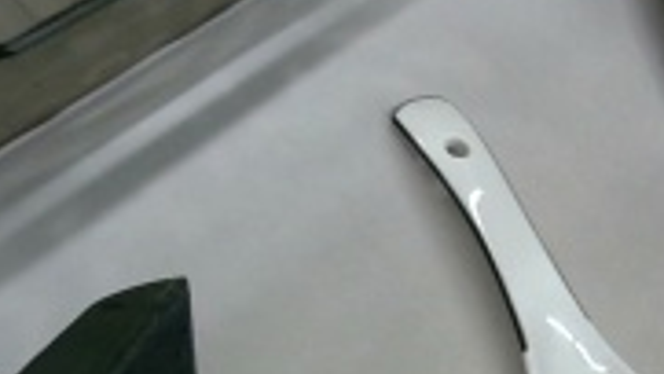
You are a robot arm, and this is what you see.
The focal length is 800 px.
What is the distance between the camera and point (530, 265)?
Around 7.2 inches.
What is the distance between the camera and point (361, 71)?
Around 8.2 inches.
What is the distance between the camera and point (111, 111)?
Around 7.5 inches.
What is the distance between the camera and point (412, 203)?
Around 7.7 inches.
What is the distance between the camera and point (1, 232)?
Around 6.8 inches.
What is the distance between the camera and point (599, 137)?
Around 8.5 inches.
